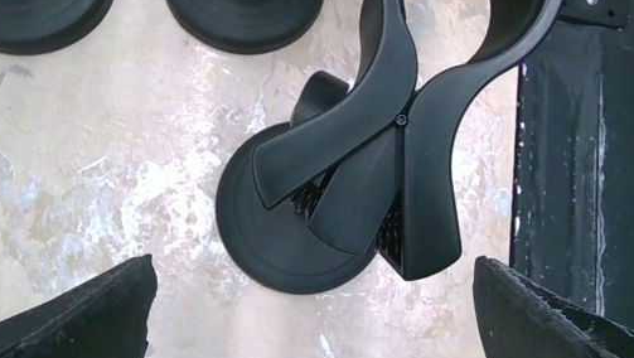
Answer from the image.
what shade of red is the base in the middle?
it's not red, it's black

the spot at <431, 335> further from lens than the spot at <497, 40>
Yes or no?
Yes.

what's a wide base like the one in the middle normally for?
keeping a stand steady and upright

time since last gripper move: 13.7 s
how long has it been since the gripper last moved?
13.7 s

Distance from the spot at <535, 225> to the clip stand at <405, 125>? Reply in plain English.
The real-world distance between the clip stand at <405, 125> and the spot at <535, 225> is approximately 28.6 centimetres.

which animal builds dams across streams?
a beaver

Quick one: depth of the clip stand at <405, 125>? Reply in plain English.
The z-distance from the camera to the clip stand at <405, 125> is 12.1 centimetres.

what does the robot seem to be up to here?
it looks like it's reaching toward a curved, clip-like thing to handle it.

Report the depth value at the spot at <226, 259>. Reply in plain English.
Seen from the camera, the spot at <226, 259> lies at a depth of 34.0 centimetres.

